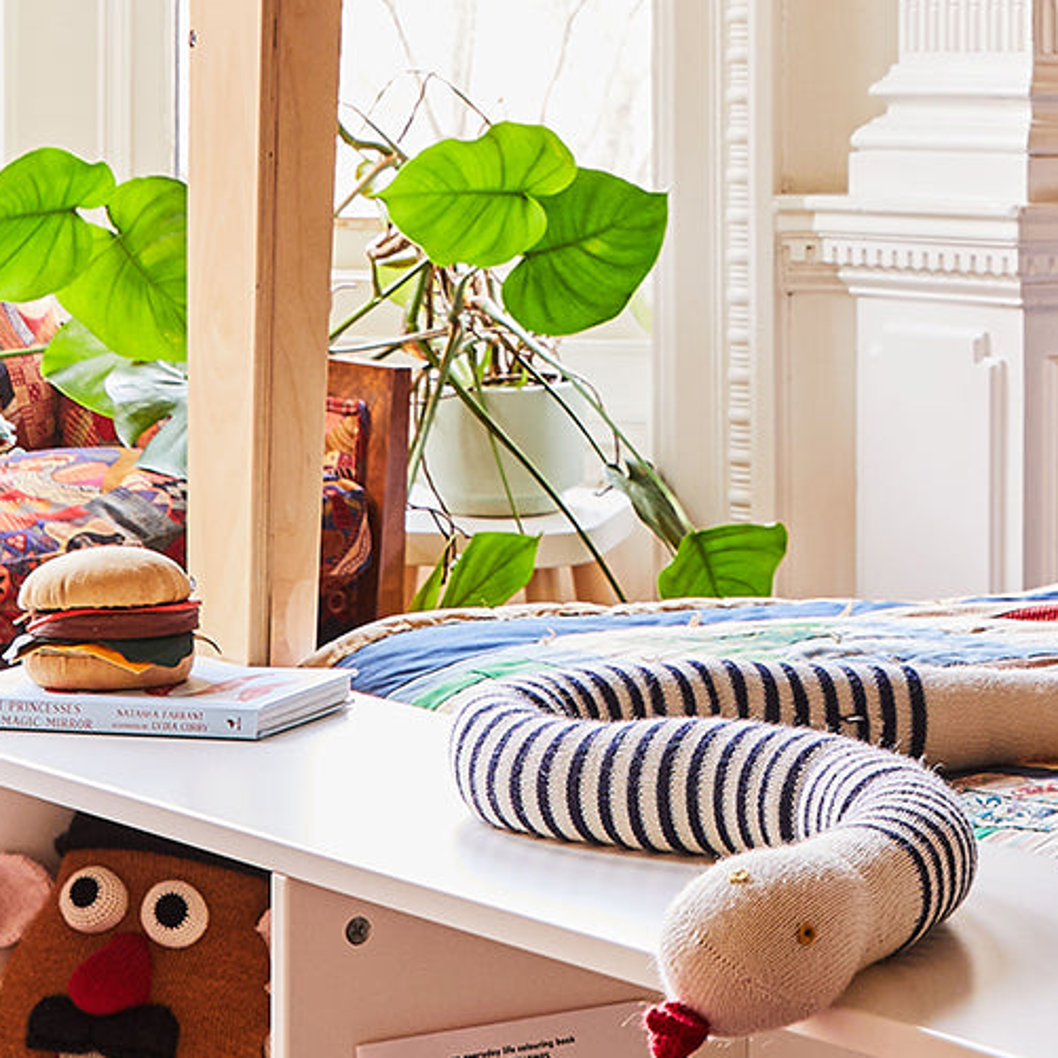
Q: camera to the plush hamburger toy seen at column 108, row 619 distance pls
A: approx. 9.7 ft
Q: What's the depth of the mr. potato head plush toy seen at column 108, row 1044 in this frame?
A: approx. 10.0 ft
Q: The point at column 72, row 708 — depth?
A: approx. 9.6 ft
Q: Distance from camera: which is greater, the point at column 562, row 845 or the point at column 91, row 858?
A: the point at column 91, row 858
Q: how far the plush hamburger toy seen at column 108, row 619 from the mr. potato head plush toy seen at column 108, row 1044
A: approx. 0.9 ft
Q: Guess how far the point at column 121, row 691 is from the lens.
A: approx. 9.7 ft
